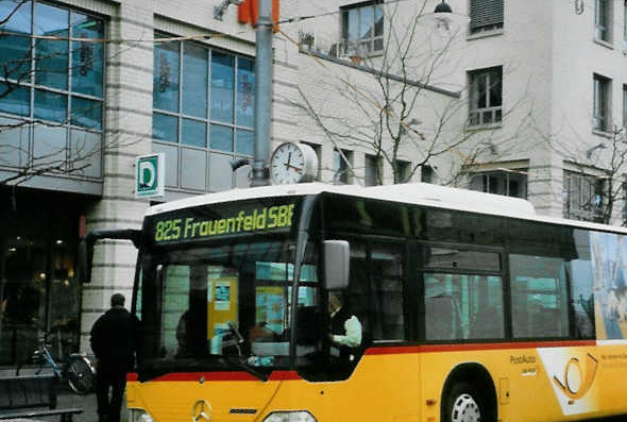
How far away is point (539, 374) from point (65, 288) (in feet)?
36.9

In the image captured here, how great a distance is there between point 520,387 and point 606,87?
2574cm

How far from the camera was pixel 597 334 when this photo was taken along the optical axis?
1425 centimetres

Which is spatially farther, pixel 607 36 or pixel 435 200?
pixel 607 36

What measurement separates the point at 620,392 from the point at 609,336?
80cm

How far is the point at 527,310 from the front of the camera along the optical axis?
12922 mm

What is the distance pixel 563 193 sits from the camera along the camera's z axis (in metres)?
34.0

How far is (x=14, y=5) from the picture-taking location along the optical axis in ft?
62.8

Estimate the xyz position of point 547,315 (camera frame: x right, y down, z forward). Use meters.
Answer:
(2.95, 1.31, 13.32)

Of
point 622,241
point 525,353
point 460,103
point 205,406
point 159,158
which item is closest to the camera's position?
point 205,406

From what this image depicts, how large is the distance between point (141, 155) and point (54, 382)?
8.30m

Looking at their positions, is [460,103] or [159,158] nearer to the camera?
[159,158]

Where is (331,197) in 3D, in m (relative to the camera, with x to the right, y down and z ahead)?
(0.17, -0.13, 10.30)

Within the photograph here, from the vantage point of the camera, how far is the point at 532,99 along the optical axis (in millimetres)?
33495

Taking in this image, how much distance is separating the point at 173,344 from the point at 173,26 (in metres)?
12.5

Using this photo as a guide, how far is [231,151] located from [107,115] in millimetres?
3159

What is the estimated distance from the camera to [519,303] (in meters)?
12.8

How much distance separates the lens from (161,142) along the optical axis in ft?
70.5

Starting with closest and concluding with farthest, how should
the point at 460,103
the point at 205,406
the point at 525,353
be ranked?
the point at 205,406, the point at 525,353, the point at 460,103

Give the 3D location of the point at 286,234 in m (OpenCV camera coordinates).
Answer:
(-0.25, 0.22, 10.09)

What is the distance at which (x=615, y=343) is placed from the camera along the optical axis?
1462 cm

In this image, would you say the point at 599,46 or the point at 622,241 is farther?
the point at 599,46

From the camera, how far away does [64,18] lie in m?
20.2
